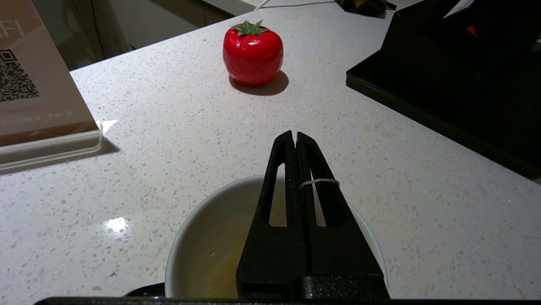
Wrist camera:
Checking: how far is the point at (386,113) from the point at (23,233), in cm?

37.5 centimetres

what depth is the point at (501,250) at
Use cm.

22.7 centimetres

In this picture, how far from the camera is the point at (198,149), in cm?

28.2 centimetres

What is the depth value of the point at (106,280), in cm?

19.4 centimetres

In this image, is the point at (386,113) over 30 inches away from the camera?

no

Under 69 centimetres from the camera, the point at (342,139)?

yes

